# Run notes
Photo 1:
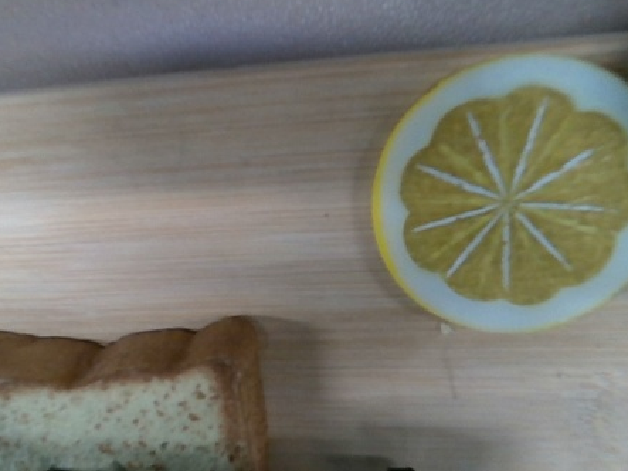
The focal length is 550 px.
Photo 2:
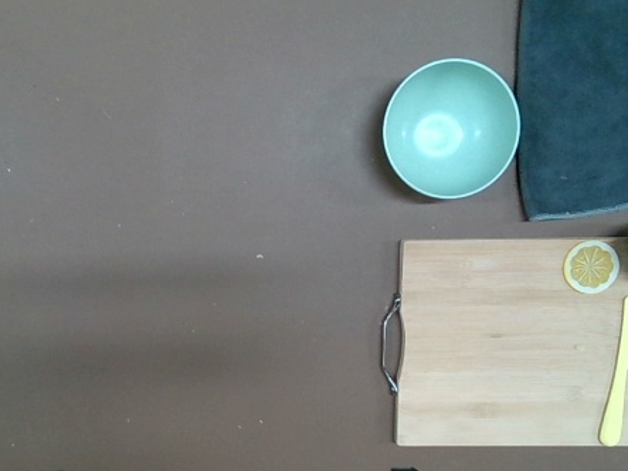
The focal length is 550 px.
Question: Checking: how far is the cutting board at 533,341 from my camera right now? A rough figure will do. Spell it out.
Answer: sixty-two centimetres

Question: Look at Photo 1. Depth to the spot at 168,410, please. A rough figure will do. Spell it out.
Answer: twelve centimetres

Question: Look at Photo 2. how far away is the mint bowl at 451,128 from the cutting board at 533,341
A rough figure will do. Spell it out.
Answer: twenty-five centimetres

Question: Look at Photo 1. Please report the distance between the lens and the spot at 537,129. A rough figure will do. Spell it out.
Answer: eleven centimetres

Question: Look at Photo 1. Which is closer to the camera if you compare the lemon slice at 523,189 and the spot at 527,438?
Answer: the lemon slice at 523,189

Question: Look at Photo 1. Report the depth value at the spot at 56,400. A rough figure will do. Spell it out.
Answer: thirteen centimetres

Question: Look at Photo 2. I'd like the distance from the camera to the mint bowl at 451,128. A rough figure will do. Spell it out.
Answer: sixty centimetres

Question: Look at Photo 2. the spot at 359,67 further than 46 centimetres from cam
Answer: yes

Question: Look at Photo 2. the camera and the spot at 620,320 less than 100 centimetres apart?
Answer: yes

